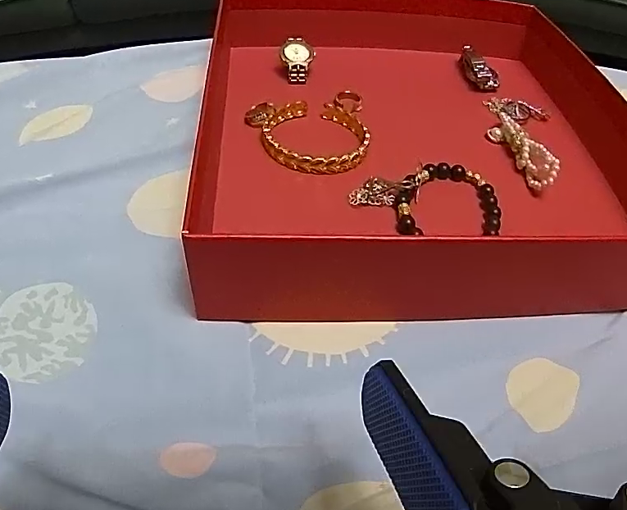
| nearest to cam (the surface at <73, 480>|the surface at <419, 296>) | the surface at <73, 480> |
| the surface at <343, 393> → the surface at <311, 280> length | 43 millimeters |
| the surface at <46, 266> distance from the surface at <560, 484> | 233 millimeters |
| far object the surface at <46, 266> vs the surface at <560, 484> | the surface at <46, 266> |
